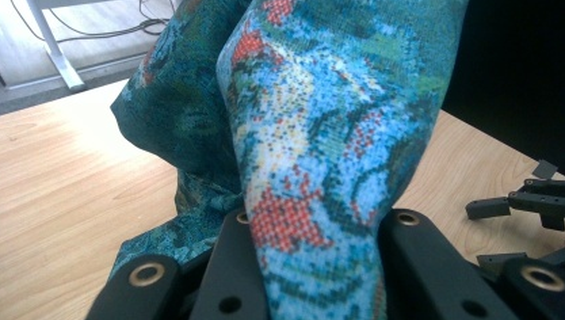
Query: Measure the straight-line distance from the cloth at (321, 133) to point (247, 278). Measure in m.
Result: Just about 0.035 m.
Query: How far does the camera sit from the cloth at (321, 133), in m?
Result: 0.066 m.
Query: Which sits closer to the camera, point (336, 46) or point (153, 16), in this frame?
Result: Point (336, 46) is closest.
Query: How far is point (336, 91) away from point (153, 16), in m?
Result: Around 2.337 m.
Query: What distance is point (366, 159) from the camera at, in m?
Result: Roughly 0.066 m from the viewpoint.
Query: How far off is point (247, 278) from whoever took this picture, in m?
Result: It's about 0.061 m away.
Query: Between point (336, 91) and point (121, 26), what's closest to the camera?
Result: Point (336, 91), it seems.
